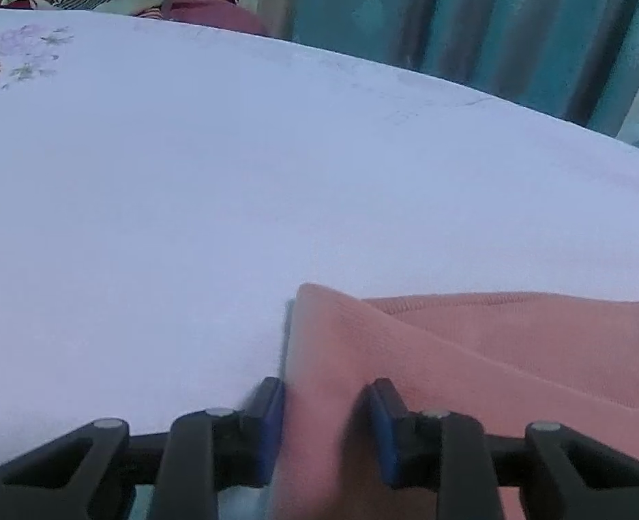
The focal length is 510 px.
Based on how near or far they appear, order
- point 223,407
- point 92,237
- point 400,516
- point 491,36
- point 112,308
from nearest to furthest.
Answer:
1. point 400,516
2. point 223,407
3. point 112,308
4. point 92,237
5. point 491,36

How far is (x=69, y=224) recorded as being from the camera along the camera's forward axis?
0.203 m

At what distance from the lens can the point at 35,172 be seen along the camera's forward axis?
225 mm

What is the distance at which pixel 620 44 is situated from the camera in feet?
3.060

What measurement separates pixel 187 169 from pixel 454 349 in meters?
0.154

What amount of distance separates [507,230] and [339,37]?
1.011 meters

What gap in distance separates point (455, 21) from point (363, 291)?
41.30 inches

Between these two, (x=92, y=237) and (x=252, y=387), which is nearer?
(x=252, y=387)

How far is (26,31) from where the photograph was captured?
35.7cm

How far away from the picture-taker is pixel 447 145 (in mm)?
300

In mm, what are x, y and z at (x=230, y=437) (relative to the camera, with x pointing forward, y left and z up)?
(105, 19, -38)

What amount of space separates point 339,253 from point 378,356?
67mm

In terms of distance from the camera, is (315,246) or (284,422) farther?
(315,246)

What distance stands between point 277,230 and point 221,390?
0.084 metres

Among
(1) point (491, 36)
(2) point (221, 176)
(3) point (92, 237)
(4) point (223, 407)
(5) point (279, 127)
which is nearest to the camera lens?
(4) point (223, 407)

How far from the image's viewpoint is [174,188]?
9.12 inches

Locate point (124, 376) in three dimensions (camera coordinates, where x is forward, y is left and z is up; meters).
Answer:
(0.157, 0.064, -0.038)

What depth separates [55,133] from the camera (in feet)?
0.826

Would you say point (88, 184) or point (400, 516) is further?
point (88, 184)

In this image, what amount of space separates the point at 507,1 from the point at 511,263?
1.004 metres

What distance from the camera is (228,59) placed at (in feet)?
1.126

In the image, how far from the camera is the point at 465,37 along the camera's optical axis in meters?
1.067

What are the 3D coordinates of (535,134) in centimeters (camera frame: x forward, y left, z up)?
(33.5, -15.4, 9.1)
